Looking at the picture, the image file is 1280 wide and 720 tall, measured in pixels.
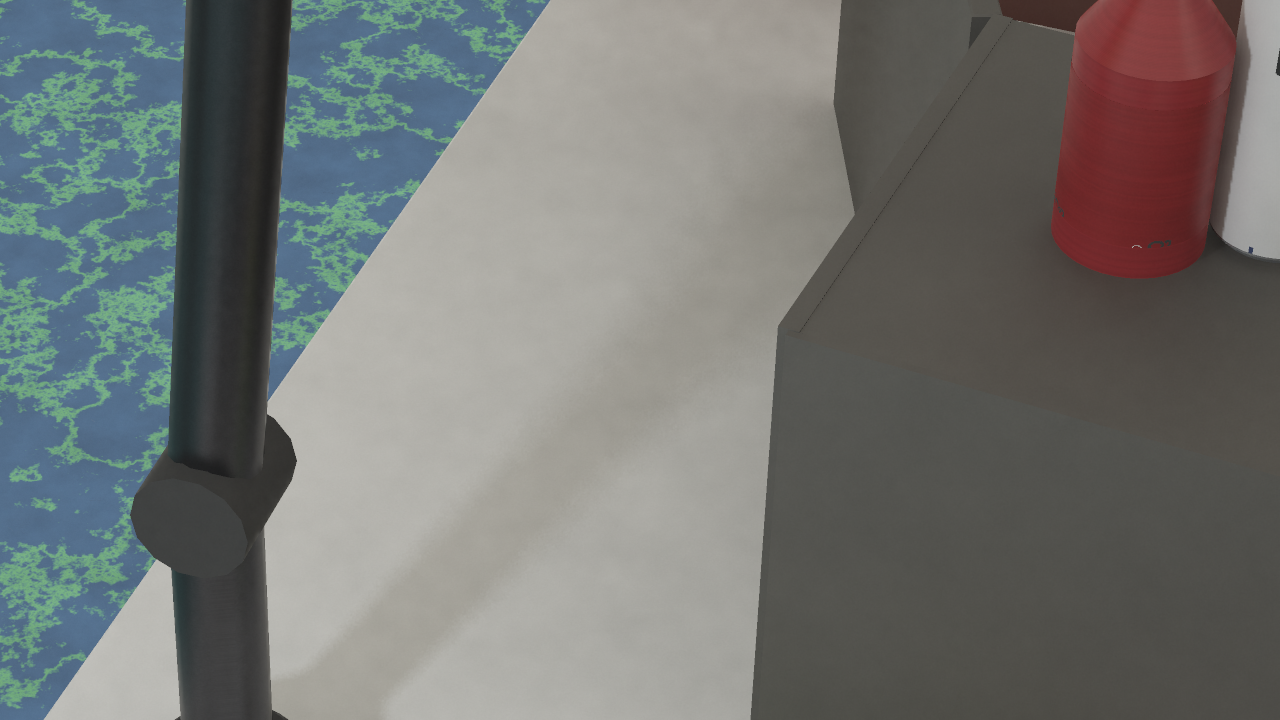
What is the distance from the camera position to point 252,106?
134.4 centimetres

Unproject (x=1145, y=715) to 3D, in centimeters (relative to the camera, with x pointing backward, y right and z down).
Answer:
(-141.6, 20.2, 14.2)

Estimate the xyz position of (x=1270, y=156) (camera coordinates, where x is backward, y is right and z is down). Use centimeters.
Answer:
(-139.8, 24.8, -8.0)

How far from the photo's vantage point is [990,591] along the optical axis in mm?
1413

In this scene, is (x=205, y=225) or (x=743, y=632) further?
(x=743, y=632)

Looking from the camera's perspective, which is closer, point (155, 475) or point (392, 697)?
point (155, 475)

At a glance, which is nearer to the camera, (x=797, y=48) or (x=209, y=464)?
(x=209, y=464)

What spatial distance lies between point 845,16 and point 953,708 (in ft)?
2.12

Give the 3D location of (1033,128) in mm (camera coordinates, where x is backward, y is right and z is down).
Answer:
(-1503, 167, -98)

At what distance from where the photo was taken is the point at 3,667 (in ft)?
9.28

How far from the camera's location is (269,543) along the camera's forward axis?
68.70 inches

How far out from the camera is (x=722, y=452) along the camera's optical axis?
1.81 metres

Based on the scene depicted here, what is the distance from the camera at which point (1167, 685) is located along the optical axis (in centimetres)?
140.2

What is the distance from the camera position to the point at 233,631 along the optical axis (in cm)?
151.2

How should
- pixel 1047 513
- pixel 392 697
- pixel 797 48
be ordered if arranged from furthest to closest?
pixel 797 48
pixel 392 697
pixel 1047 513

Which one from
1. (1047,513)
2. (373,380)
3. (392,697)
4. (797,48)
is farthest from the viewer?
(797,48)

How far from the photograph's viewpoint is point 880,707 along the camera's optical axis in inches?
58.01

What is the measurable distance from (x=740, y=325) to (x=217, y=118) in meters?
0.60

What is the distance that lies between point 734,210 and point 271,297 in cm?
60.4

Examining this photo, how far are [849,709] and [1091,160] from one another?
256 mm

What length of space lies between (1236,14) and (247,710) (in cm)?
84.4

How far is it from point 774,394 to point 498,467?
0.41 m

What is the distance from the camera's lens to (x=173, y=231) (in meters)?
3.31
